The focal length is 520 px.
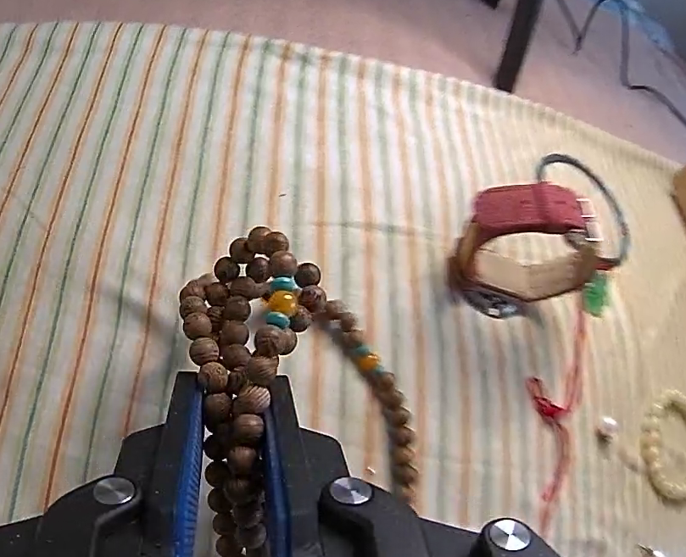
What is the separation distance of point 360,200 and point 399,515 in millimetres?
148

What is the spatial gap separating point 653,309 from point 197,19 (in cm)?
28.6

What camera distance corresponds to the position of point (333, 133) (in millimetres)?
218

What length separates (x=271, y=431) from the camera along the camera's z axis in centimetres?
9.8

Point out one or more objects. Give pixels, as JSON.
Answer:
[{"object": "brown wooden bead necklace", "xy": [239, 316]}]

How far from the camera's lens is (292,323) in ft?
0.416

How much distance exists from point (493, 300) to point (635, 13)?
693mm

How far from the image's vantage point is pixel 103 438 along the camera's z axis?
131mm

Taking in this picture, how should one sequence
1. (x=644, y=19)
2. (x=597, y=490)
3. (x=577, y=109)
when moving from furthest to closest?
(x=644, y=19)
(x=577, y=109)
(x=597, y=490)

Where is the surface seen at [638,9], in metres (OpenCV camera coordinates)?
(0.495, -0.402, 0.652)

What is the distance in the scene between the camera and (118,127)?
17.8 centimetres

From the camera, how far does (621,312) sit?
244 millimetres

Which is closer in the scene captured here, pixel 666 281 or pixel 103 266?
pixel 103 266

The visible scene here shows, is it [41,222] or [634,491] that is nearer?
[41,222]

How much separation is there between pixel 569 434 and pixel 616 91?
31.9 centimetres

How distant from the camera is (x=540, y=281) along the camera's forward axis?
0.214 meters

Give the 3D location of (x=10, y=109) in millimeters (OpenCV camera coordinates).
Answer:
(-124, -65, 162)

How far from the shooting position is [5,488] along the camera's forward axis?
0.370ft
